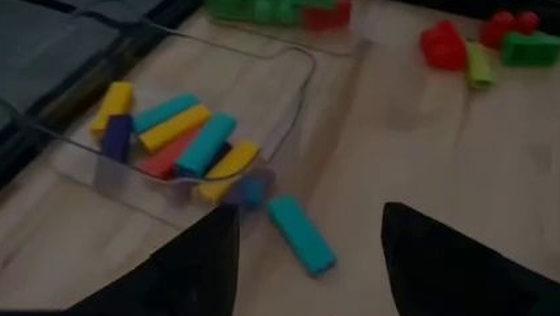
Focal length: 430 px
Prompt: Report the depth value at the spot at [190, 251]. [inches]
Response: 3.0 in

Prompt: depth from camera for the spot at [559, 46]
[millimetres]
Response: 517 mm

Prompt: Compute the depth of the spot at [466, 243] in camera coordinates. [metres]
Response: 0.082 m

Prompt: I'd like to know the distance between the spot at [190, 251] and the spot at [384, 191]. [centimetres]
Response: 35.4 cm

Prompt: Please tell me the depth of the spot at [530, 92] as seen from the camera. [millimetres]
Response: 506 mm

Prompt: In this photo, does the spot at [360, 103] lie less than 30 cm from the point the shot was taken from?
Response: No

